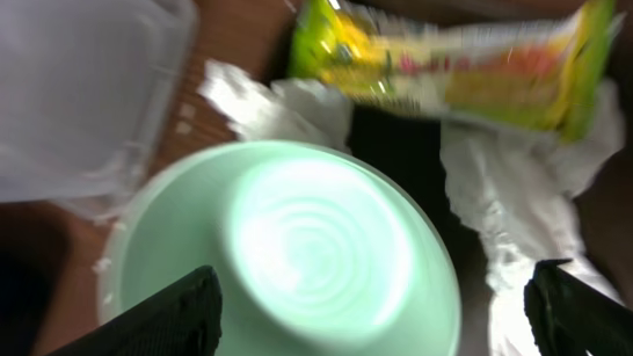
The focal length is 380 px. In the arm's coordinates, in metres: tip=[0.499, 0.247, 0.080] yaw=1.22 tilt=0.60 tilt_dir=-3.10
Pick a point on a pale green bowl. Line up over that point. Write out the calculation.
Pale green bowl: at (315, 238)
Going straight down, the gripper lands at: (406, 262)
Error right in the picture: about -0.040 m
Error up in the picture: about 0.009 m
Picture right, in the arm's axes = (cos(yaw), sin(yaw)) = (cos(1.22), sin(1.22)) = (0.344, 0.939)
Picture up, in the arm's axes = (-sin(yaw), cos(yaw)) = (-0.939, 0.344)
Move = error right * picture right + error up * picture up = -0.040 * (0.344, 0.939) + 0.009 * (-0.939, 0.344) = (-0.022, -0.034) m
Target = tip + move = (0.499, 0.247) + (-0.022, -0.034) = (0.477, 0.213) m
Distance to move = sqrt((-0.022)^2 + (-0.034)^2) = 0.040 m
Lined up to begin with (within 0.02 m)? 0.040 >= 0.02, so no
